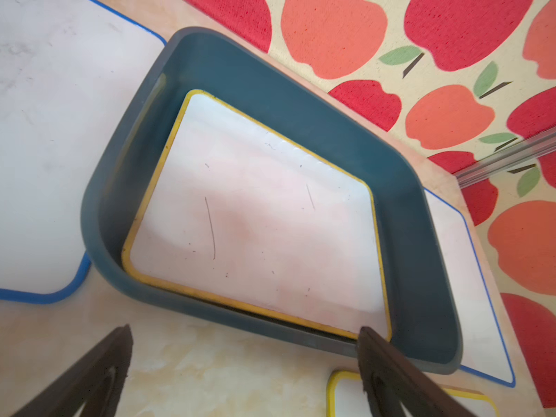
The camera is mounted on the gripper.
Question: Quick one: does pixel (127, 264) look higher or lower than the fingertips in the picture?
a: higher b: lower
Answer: a

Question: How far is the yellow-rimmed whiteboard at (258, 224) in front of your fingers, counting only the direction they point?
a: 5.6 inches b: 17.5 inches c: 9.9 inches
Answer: a

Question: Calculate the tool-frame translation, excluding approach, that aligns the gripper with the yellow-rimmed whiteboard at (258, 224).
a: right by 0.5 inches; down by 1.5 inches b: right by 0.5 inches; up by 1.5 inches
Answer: a

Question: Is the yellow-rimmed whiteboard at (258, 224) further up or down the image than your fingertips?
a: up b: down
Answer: a

